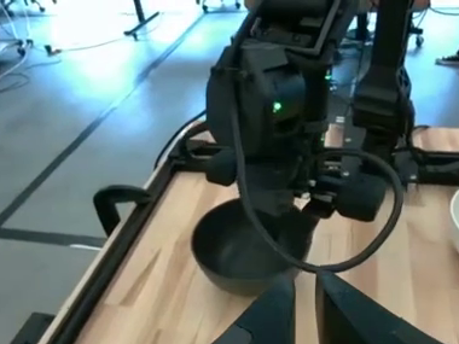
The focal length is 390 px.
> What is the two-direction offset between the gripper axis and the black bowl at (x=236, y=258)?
5.2 centimetres to the left / 17.2 centimetres down.
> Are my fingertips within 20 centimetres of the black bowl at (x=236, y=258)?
Nope.
